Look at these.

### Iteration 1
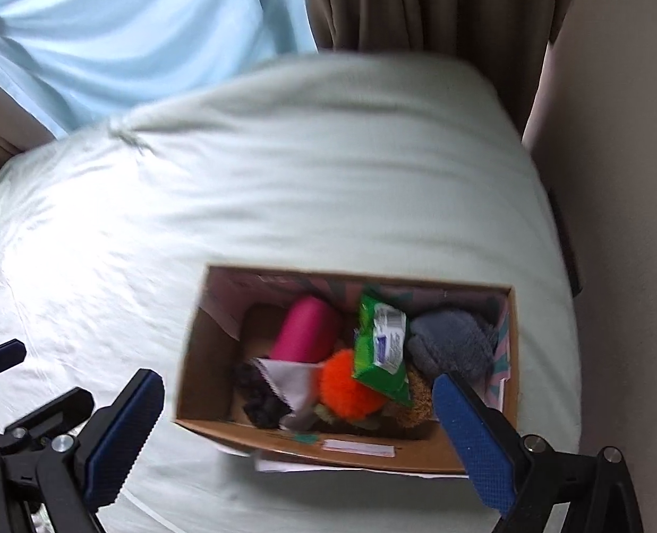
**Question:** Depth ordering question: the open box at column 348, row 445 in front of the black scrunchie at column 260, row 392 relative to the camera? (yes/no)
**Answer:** Yes.

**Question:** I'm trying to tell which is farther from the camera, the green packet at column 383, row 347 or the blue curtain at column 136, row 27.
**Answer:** The blue curtain.

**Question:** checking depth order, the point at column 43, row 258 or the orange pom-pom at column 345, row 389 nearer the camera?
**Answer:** The orange pom-pom at column 345, row 389.


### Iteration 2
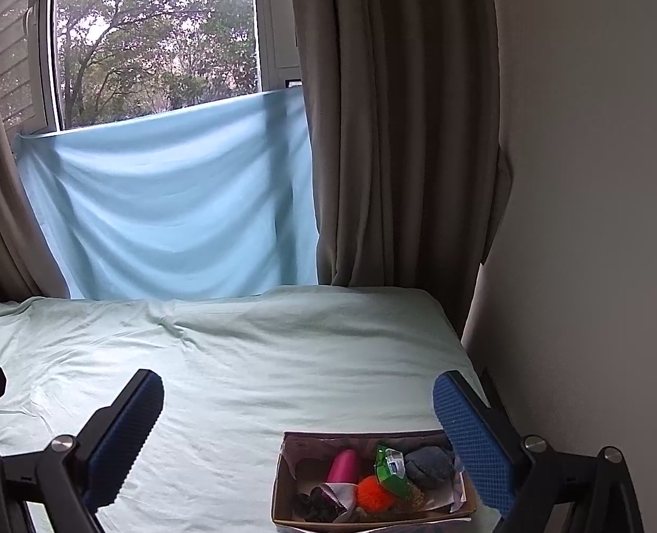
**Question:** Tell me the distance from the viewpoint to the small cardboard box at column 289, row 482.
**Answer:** 47.2 cm.

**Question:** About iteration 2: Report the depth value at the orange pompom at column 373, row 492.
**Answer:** 43.4 cm.

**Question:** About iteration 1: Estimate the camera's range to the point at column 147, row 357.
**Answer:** 40.3 cm.

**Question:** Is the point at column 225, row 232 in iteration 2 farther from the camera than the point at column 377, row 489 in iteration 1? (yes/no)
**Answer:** Yes.

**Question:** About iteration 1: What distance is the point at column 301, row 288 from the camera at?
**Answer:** 33.8 cm.

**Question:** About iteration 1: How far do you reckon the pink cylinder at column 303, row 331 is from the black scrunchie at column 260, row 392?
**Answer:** 9.2 cm.

